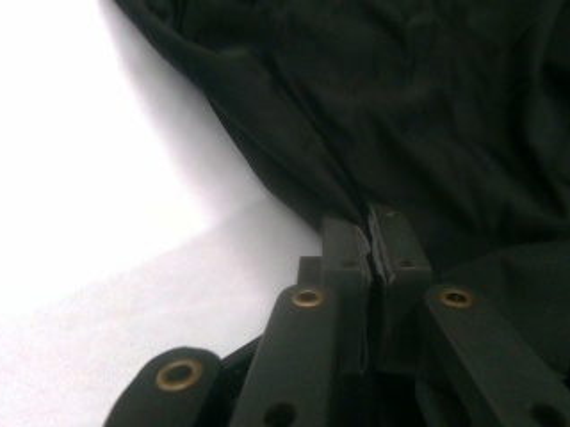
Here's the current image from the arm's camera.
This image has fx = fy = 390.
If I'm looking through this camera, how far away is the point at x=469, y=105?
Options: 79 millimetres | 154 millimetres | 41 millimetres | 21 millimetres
154 millimetres
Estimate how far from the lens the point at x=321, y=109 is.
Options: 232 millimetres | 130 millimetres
130 millimetres
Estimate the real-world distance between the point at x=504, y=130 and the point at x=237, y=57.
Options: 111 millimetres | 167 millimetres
111 millimetres
